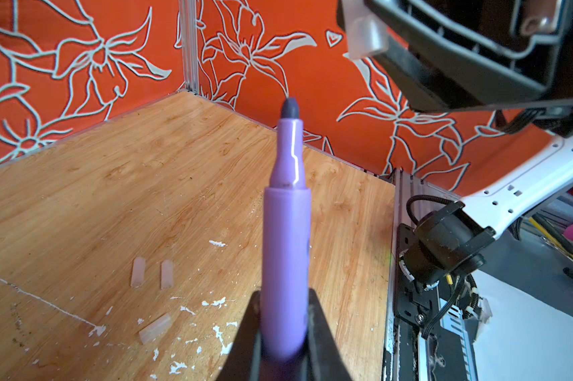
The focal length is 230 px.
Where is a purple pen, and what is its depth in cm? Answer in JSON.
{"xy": [286, 224], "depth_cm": 6.3}
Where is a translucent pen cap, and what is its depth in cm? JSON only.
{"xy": [365, 33], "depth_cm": 8.8}
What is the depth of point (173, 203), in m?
0.431
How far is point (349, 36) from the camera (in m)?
0.092
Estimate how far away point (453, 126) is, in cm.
55.6
